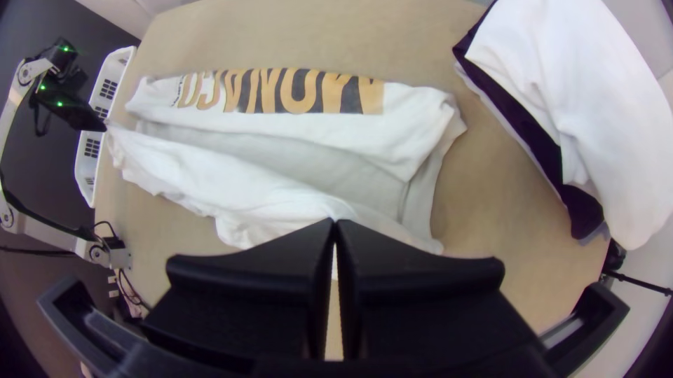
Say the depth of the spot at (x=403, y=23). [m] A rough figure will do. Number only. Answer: 0.30
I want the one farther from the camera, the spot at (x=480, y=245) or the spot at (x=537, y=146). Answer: spot at (x=480, y=245)
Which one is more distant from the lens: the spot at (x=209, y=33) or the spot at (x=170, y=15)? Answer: spot at (x=170, y=15)
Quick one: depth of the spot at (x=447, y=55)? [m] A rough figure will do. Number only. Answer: 0.28
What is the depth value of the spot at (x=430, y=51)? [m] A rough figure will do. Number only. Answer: 0.29
